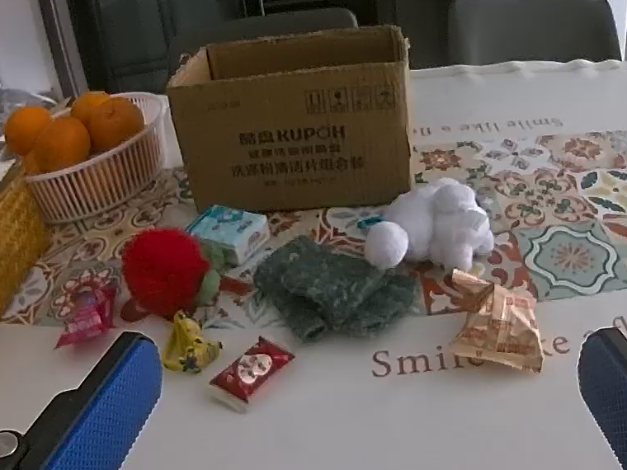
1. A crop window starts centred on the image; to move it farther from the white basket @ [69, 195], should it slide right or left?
right
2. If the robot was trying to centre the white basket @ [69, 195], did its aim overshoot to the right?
yes
